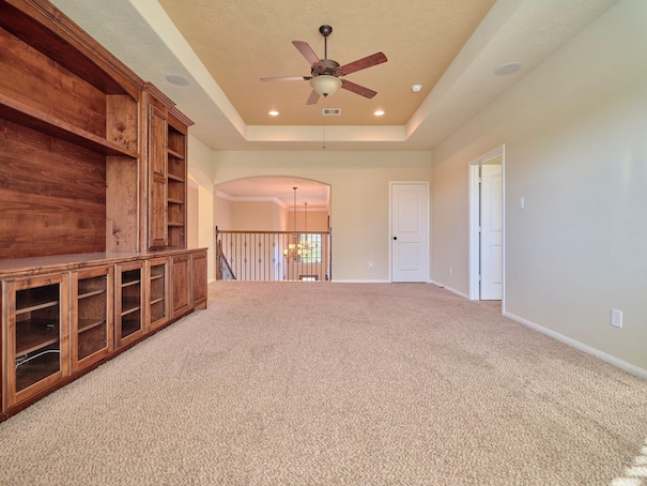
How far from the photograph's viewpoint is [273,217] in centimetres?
1218

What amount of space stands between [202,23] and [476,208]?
419cm

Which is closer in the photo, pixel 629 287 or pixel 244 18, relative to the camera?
pixel 629 287

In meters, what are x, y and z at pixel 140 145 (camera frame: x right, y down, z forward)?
(-1.75, -0.94, 2.89)

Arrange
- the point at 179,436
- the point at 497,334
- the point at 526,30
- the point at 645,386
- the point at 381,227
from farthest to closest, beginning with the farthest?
the point at 381,227, the point at 497,334, the point at 526,30, the point at 645,386, the point at 179,436

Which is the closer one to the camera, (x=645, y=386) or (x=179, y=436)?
(x=179, y=436)

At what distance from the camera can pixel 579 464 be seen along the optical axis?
127 centimetres

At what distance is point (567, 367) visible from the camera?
7.30 ft

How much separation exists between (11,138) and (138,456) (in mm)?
2250

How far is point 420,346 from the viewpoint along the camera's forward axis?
8.64 feet

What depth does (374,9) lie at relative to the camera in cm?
267

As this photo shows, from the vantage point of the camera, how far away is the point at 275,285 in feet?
19.5

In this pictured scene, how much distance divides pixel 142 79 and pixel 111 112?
53 centimetres

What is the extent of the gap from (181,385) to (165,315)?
4.40 ft

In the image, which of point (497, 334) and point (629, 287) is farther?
point (497, 334)

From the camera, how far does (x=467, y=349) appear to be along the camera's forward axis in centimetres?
257

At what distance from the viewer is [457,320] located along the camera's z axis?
347 cm

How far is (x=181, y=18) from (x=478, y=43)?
2.82m

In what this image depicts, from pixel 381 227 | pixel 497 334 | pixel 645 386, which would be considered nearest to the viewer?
pixel 645 386

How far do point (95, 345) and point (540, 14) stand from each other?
4185 millimetres

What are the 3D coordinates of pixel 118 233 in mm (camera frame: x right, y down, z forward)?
(-1997, -89, 2955)

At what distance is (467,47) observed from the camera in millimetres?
3109

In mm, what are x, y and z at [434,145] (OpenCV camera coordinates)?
(2185, -1922, 5917)
